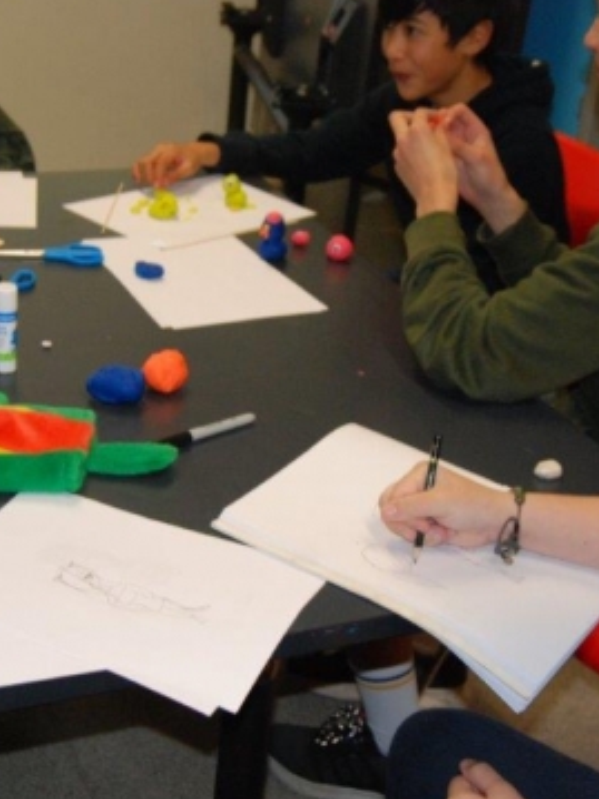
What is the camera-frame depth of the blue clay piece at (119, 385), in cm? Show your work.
Opposite edges: (85, 385), (146, 386)
Real span across the line of sight ≈ 6.2 cm
Apparent span = sqrt((146 - 85)^2 + (386 - 385)^2) = 61 px
Focal length ≈ 1230 px
Depth = focal length * real span / apparent span = 1230 * 6.2 / 61 = 125.0 cm
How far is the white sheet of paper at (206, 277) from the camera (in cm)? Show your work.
Opposite edges: (88, 240), (326, 310)
Real span across the line of sight ≈ 32.1 cm
Apparent span = sqrt((326 - 88)^2 + (310 - 240)^2) = 248 px
Depth = focal length * real span / apparent span = 1230 * 32.1 / 248 = 159.2 cm
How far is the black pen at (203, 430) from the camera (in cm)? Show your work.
Opposite edges: (170, 445), (256, 414)
Real span across the line of sight ≈ 9.1 cm
Apparent span = sqrt((256 - 170)^2 + (445 - 414)^2) = 91 px
Depth = focal length * real span / apparent span = 1230 * 9.1 / 91 = 123.0 cm
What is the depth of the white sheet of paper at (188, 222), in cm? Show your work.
Opposite edges: (65, 205), (314, 214)
Real span across the line of sight ≈ 37.3 cm
Apparent span = sqrt((314 - 65)^2 + (214 - 205)^2) = 249 px
Depth = focal length * real span / apparent span = 1230 * 37.3 / 249 = 184.3 cm
